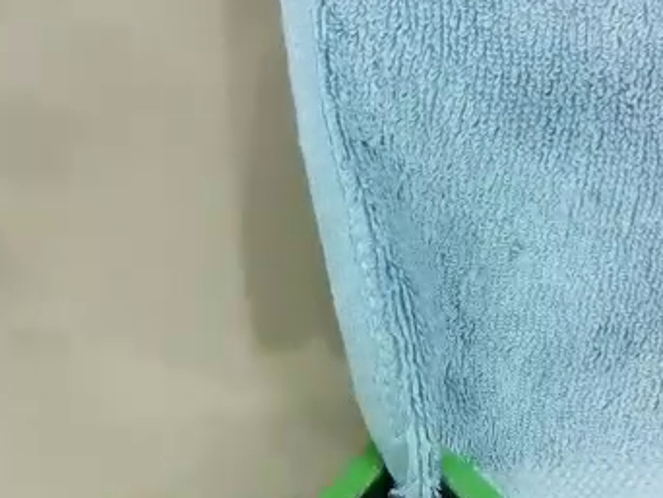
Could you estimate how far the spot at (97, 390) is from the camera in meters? 0.164
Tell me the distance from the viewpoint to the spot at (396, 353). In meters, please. 0.133
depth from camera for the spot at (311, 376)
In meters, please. 0.156
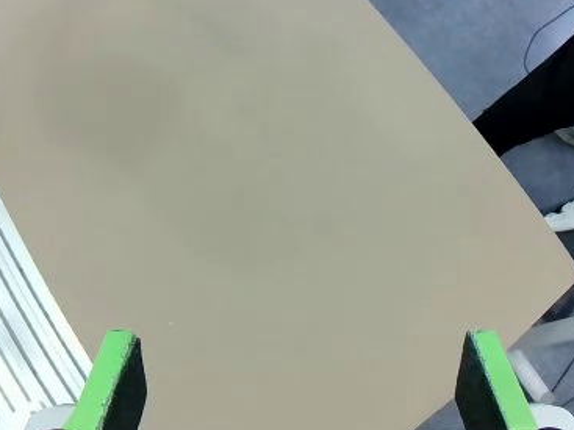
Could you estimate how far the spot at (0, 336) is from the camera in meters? 0.738
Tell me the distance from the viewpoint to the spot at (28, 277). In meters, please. 0.771
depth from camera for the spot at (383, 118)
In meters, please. 0.759
